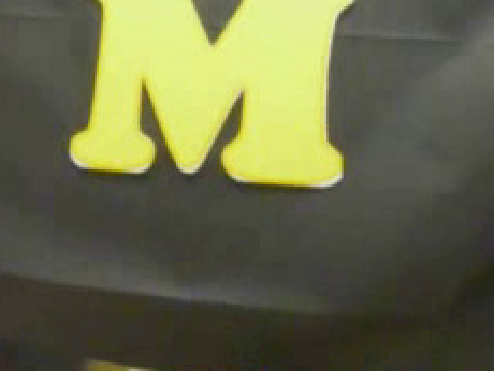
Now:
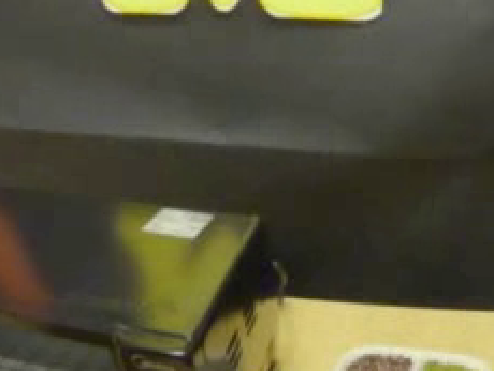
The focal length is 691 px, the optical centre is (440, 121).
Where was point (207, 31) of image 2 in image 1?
[172, 190]
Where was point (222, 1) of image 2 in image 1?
[186, 163]
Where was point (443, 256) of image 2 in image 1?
out of view
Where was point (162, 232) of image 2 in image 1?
out of view
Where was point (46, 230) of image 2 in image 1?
out of view
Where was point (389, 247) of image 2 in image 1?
out of view
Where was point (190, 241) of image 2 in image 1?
out of view
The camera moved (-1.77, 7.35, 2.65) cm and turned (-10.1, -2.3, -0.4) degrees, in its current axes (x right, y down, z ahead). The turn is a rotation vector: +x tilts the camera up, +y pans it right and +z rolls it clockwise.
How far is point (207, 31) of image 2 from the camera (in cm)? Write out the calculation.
In image 1: (172, 190)
Lens distortion: too large to triangulate
Depth by eye ≈ 81.6 cm
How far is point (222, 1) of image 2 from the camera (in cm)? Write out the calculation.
In image 1: (186, 163)
Lens distortion: too large to triangulate
Depth by eye ≈ 80.7 cm
